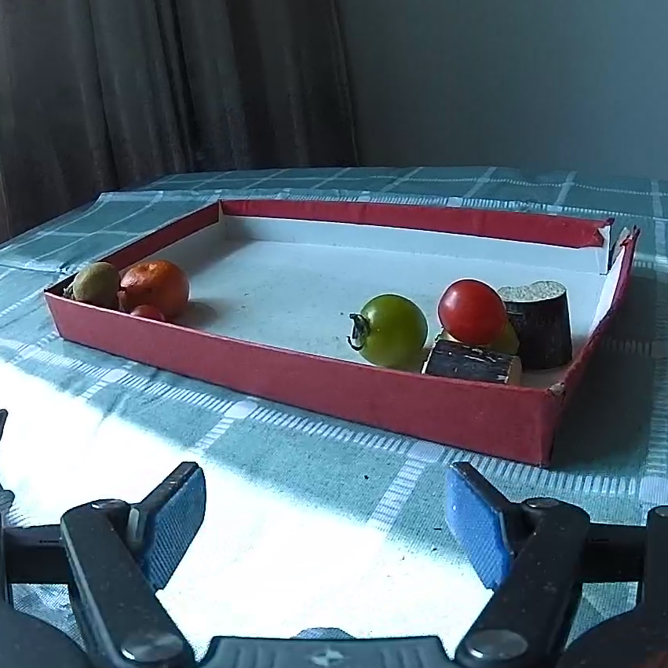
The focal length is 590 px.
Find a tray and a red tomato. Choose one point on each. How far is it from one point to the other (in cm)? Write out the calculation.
Tray: pixel (277, 272), depth ≈ 40.5 cm
Red tomato: pixel (473, 315), depth ≈ 22.5 cm
Difference across the image ≈ 9.7 cm
Depth difference = 40.5 − 22.5 = 18.0 cm
Distance = √(difference across the image² + depth difference²) = √(9.7² + 18.0²) = 20.4 cm
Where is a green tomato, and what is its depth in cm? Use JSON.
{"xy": [391, 329], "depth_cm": 26.7}
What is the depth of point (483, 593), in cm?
16.1
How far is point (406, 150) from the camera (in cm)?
133.7
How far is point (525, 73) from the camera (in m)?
1.05
